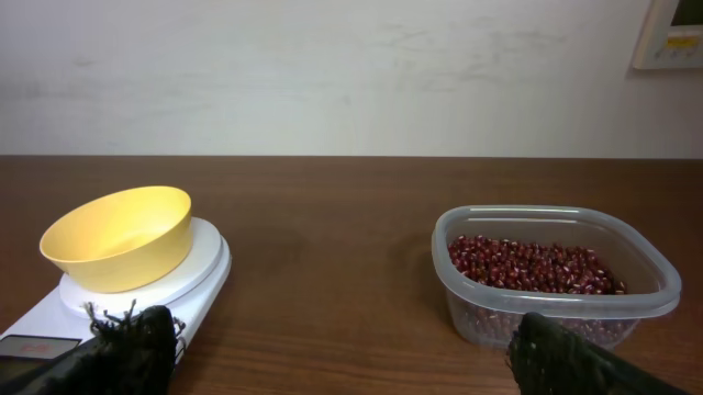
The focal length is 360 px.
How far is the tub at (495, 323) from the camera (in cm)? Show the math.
Actual size ~ 15.7 cm
Edges: (438, 275), (680, 280)
Size in pixels = sqrt((680 - 438)**2 + (280 - 275)**2) = 242 px
Depth = focal length * actual size / size in pixels = 360 * 15.7 / 242 = 23.4 cm
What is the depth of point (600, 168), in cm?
54.8
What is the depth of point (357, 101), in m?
0.585
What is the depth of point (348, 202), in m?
0.491
